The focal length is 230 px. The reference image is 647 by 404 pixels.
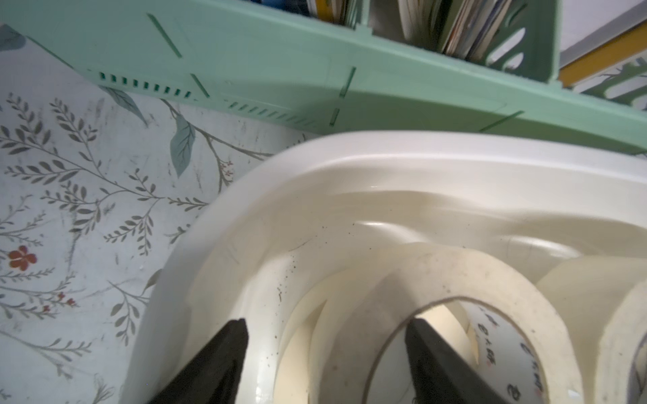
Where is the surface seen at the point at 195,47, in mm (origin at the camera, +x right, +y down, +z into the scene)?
(-57, -64, 101)

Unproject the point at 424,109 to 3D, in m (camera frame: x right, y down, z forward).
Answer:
(0.051, -0.044, 0.115)

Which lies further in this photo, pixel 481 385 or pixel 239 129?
pixel 239 129

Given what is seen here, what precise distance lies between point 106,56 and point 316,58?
0.12 meters

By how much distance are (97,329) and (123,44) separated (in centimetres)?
15.7

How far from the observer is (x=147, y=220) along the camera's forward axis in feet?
0.50

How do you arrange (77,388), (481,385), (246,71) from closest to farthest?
(481,385), (246,71), (77,388)

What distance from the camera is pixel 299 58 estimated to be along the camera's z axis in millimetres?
95

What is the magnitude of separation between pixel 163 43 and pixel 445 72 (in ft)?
0.40

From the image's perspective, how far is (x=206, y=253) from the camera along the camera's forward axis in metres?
0.07

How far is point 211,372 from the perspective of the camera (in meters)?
0.07

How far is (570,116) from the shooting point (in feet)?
0.33

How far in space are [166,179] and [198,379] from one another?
13.1 centimetres

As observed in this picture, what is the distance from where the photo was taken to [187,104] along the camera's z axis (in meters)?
0.16

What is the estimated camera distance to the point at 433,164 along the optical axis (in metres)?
0.08

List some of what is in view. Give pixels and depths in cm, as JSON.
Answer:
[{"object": "box", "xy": [315, 167], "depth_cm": 7.6}]

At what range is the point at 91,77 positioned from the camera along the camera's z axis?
0.15 m

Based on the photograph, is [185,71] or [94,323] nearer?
[185,71]
